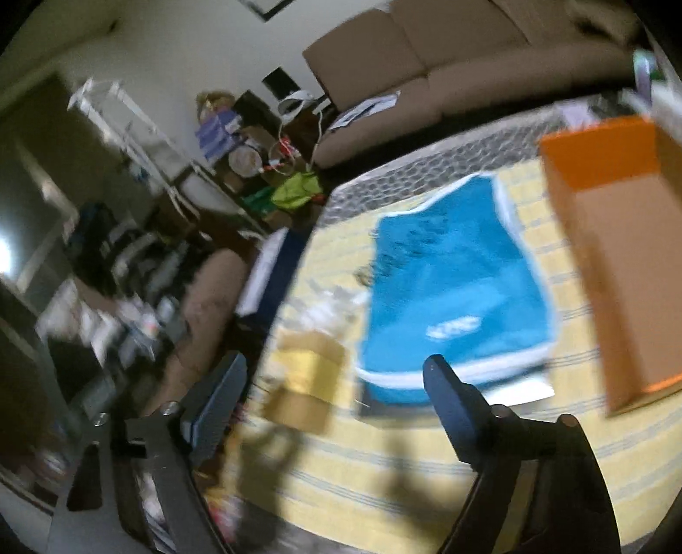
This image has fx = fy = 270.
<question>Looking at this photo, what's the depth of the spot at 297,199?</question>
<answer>1.389 metres or so.</answer>
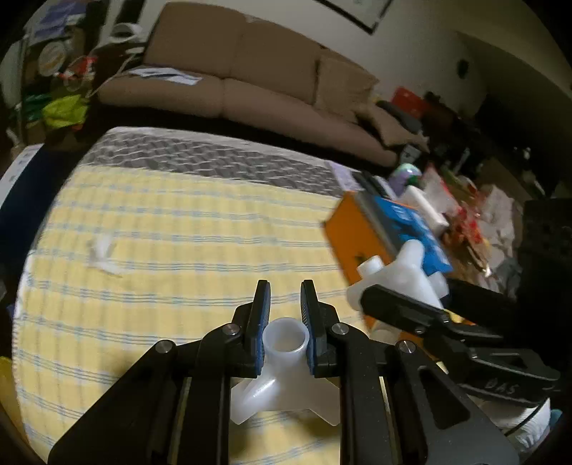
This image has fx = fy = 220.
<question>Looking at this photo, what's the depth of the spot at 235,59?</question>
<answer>1.082 metres or so.</answer>
